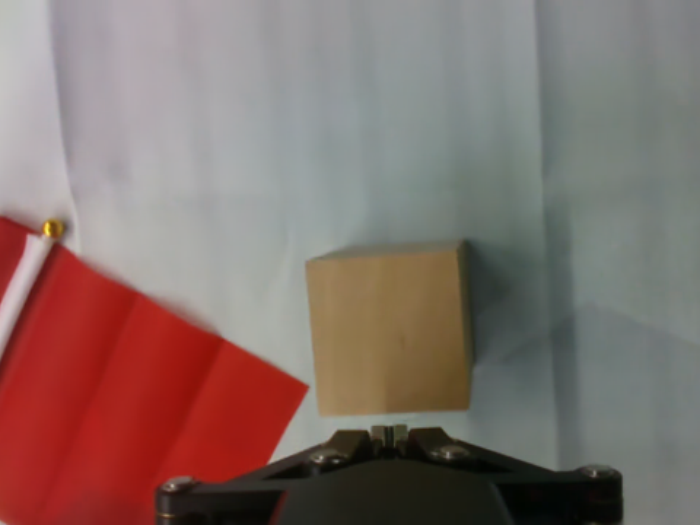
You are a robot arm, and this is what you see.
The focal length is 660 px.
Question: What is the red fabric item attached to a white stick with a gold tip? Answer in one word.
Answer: Flag

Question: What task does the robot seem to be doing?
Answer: The robot seems to be reaching for a wooden block to pick it up.

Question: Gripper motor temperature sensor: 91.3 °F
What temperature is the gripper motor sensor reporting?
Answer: The gripper motor sensor is reporting 91.3 °F.

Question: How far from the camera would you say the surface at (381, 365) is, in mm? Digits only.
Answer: 249

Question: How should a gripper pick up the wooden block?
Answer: Grip two opposite flat sides

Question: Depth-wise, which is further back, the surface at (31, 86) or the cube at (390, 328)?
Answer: surface at (31, 86)

